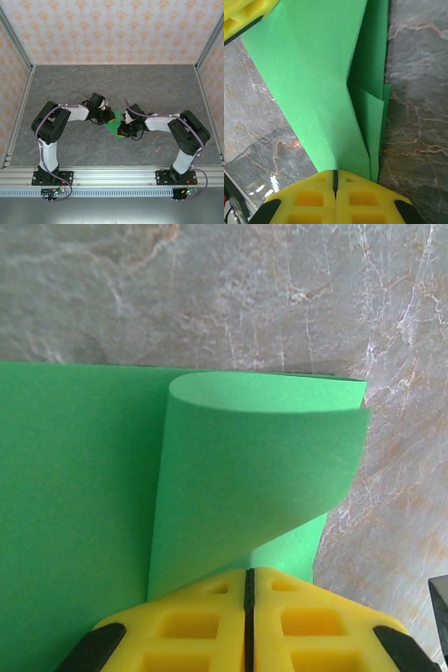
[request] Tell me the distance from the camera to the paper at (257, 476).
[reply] 7.7 centimetres
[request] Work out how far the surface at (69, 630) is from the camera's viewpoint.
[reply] 6.1 centimetres
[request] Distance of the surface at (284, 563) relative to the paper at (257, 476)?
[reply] 3.8 centimetres
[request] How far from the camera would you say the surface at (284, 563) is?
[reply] 10.2 centimetres
